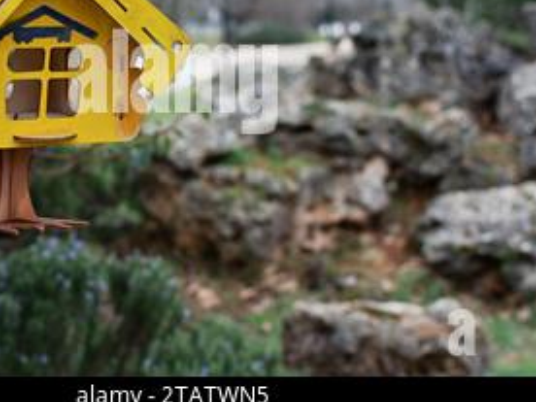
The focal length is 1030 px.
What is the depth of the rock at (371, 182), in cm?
665.2
